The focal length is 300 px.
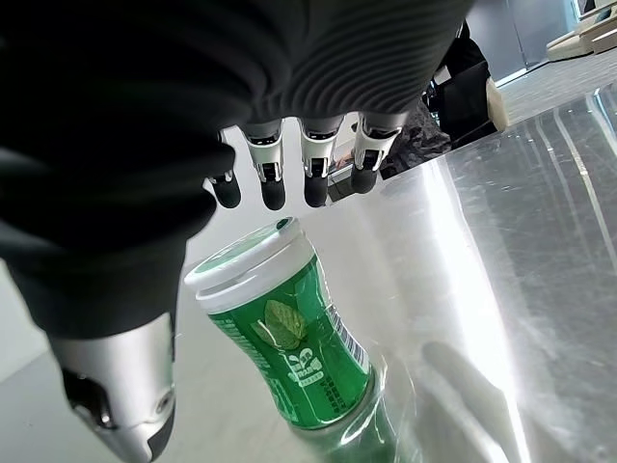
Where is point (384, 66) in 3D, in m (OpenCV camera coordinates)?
(0.019, -0.038, 0.064)

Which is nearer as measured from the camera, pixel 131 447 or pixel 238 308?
pixel 131 447

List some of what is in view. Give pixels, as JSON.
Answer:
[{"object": "jar", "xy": [284, 334]}]

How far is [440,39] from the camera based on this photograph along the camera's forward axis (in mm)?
59

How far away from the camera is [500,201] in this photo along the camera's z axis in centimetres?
25.2

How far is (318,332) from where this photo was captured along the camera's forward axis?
0.386 ft

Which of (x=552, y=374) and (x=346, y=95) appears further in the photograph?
(x=552, y=374)

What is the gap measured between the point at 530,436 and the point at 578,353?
0.041m

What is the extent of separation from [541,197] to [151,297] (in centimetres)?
27.6

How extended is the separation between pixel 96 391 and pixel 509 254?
0.701ft

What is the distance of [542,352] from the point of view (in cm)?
12.1

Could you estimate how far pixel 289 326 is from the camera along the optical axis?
0.111m

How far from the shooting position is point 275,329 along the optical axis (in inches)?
4.33

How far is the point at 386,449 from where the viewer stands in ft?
0.381

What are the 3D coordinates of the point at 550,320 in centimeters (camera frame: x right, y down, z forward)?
(11.3, 3.3, 13.2)

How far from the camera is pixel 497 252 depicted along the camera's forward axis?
19.2 cm

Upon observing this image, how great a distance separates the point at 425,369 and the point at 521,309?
55mm

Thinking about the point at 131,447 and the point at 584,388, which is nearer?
the point at 131,447
